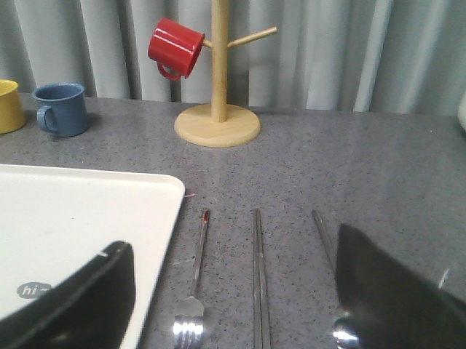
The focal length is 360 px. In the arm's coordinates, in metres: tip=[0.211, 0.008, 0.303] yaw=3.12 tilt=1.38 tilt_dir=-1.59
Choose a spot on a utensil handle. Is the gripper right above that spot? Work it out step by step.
Utensil handle: at (206, 214)
Spot straight below the gripper: below the image
Offset right in the image ≈ -0.040 m
Offset up in the image ≈ 0.250 m
Image right, in the arm's axes = (cos(yaw), sin(yaw)) = (cos(3.12), sin(3.12)) = (-1.000, 0.022)
Image up, in the arm's axes = (-sin(yaw), cos(yaw)) = (-0.022, -1.000)
Move = offset right × image right + offset up × image up = -0.040 × (-1.000, 0.022) + 0.250 × (-0.022, -1.000) = (0.035, -0.251) m
Target = tip + move = (0.211, 0.008) + (0.035, -0.251) = (0.246, -0.243) m
Length of the move = √(0.035² + (-0.251)²) = 0.253 m
Lined up (within 0.02 m)? 0.253 ≥ 0.02, so no
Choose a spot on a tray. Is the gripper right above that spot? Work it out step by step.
Tray: at (62, 214)
Spot straight below the gripper: below the image
Offset right in the image ≈ -0.206 m
Offset up in the image ≈ 0.245 m
Image right, in the arm's axes = (cos(yaw), sin(yaw)) = (cos(3.12), sin(3.12)) = (-1.000, 0.022)
Image up, in the arm's axes = (-sin(yaw), cos(yaw)) = (-0.022, -1.000)
Move = offset right × image right + offset up × image up = -0.206 × (-1.000, 0.022) + 0.245 × (-0.022, -1.000) = (0.201, -0.250) m
Target = tip + move = (0.211, 0.008) + (0.201, -0.250) = (0.412, -0.242) m
Length of the move = √(0.201² + (-0.250)²) = 0.321 m
Lined up (within 0.02 m)? 0.321 ≥ 0.02, so no
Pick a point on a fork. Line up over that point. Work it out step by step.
Fork: at (188, 327)
Spot straight below the gripper: below the image
Offset right in the image ≈ -0.047 m
Offset up in the image ≈ 0.107 m
Image right, in the arm's axes = (cos(yaw), sin(yaw)) = (cos(3.12), sin(3.12)) = (-1.000, 0.022)
Image up, in the arm's axes = (-sin(yaw), cos(yaw)) = (-0.022, -1.000)
Move = offset right × image right + offset up × image up = -0.047 × (-1.000, 0.022) + 0.107 × (-0.022, -1.000) = (0.045, -0.108) m
Target = tip + move = (0.211, 0.008) + (0.045, -0.108) = (0.256, -0.100) m
Length of the move = √(0.045² + (-0.108)²) = 0.117 m
Lined up already (within 0.02 m)? 0.117 ≥ 0.02, so no
